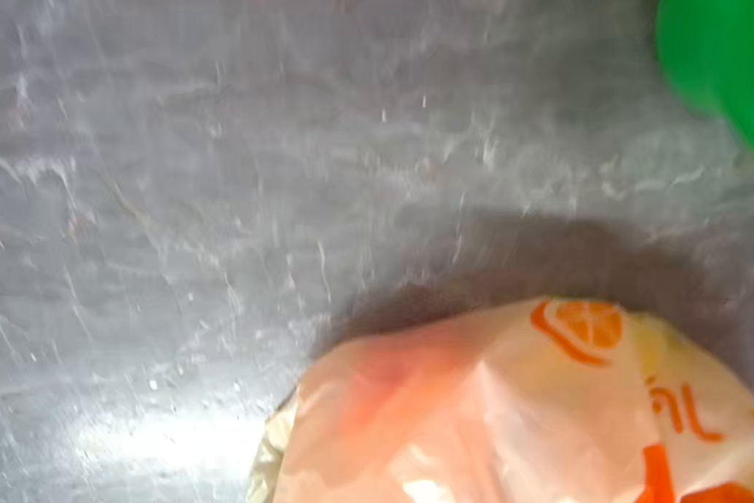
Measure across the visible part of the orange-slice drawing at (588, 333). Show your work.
Physical size ≈ 3.3 cm
Edges: (539, 331), (623, 335)
Size in pixels = √((623 - 539)² + (335 - 331)²) = 84 px
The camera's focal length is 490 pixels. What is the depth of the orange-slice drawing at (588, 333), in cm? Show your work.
Depth = focal length × physical size / size in pixels = 490 × 3.3 / 84 = 19.2 cm
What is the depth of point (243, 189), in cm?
21.5
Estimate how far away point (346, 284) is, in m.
0.228
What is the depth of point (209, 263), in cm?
22.1
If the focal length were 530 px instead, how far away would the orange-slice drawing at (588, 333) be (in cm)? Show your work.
Depth = focal length × physical size / size in pixels = 530 × 3.3 / 84 = 20.8 cm
